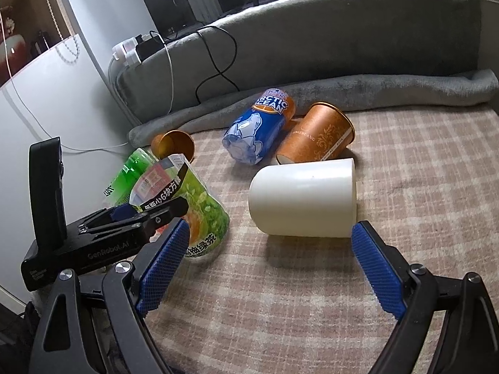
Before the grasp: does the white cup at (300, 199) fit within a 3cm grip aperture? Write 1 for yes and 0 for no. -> 0
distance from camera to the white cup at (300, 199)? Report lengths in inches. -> 7.2in
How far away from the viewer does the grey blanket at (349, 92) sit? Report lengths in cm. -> 33.7cm
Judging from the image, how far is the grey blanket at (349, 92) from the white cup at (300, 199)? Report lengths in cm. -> 23.5cm
